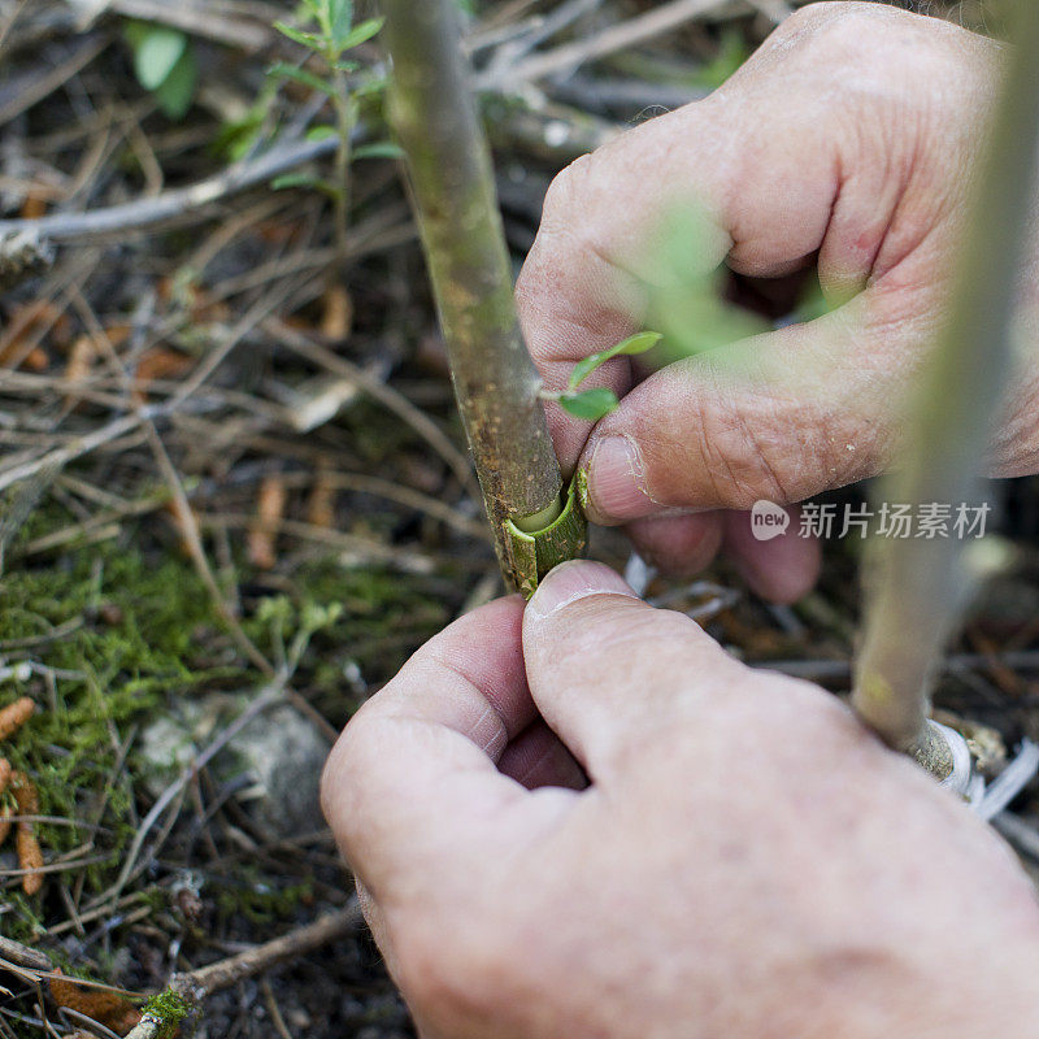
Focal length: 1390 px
### I'm about to grab the thin stem @ (342, 159). How wide is it? Tell me briefly.
That'd be about 3 mm.

### Need depth of the leafy sprig @ (599, 395) from the camera. Tell me briefly.
Looks like 262 mm.

### I want to know how far the leafy sprig @ (599, 395) is from the thin stem @ (342, 159). Tell me briefly.
Looks like 152 mm.

